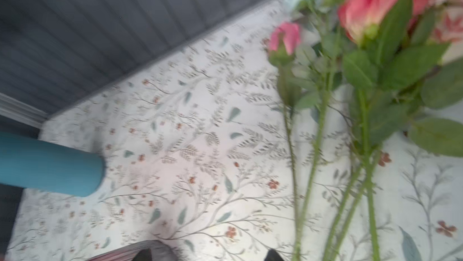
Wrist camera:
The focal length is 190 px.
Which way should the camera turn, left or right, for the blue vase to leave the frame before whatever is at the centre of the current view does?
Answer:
right
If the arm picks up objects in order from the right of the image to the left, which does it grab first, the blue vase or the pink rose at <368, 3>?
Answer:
the pink rose
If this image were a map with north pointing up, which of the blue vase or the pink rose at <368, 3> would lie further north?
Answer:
the pink rose
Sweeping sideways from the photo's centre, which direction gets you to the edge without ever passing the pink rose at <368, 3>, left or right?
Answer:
left
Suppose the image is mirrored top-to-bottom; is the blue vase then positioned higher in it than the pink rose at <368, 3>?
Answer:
yes
